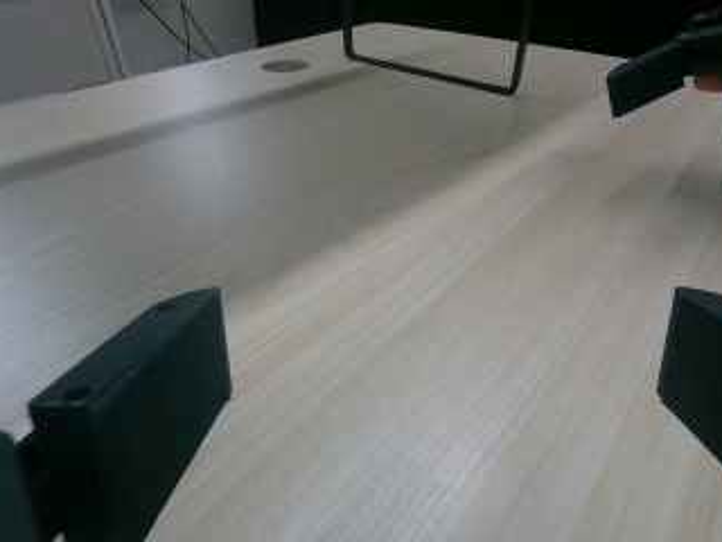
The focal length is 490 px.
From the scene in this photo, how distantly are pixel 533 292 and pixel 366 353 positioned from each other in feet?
0.303

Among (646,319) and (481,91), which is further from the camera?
(481,91)

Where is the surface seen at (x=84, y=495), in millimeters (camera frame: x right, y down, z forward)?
(-34, 28, 63)

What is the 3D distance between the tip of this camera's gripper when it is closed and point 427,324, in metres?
0.116

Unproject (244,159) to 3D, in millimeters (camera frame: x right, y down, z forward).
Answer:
(-88, -85, 382)

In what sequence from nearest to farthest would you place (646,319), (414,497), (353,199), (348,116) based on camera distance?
(414,497) → (646,319) → (353,199) → (348,116)

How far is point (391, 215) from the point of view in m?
0.308

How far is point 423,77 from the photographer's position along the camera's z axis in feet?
1.812

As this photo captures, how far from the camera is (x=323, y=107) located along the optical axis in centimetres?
47.5

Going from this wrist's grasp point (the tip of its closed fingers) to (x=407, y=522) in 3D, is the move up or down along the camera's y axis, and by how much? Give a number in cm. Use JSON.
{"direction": "down", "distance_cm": 7.2}

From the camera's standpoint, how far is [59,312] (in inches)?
9.57

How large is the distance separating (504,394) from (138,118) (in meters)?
0.414

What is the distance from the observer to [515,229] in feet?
0.952

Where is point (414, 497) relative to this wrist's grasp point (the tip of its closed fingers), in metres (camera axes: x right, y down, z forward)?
(-0.002, 0.067, 0.047)

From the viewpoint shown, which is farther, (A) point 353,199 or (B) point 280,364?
(A) point 353,199

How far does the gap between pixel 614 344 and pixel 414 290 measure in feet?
0.318

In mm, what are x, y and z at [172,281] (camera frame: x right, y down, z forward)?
(-96, 5, 261)

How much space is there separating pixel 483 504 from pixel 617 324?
11.5 cm

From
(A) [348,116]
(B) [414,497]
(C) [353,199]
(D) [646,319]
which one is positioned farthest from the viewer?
(A) [348,116]

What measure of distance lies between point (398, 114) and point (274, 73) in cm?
19.4

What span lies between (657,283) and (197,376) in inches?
9.57

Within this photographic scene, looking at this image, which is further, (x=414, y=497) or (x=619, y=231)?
(x=619, y=231)

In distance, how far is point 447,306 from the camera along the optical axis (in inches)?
9.30

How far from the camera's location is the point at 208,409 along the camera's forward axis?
90mm

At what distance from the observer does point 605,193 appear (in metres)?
0.324

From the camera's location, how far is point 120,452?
0.065 meters

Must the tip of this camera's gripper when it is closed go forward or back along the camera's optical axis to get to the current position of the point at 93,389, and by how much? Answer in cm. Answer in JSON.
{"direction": "back", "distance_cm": 4.9}
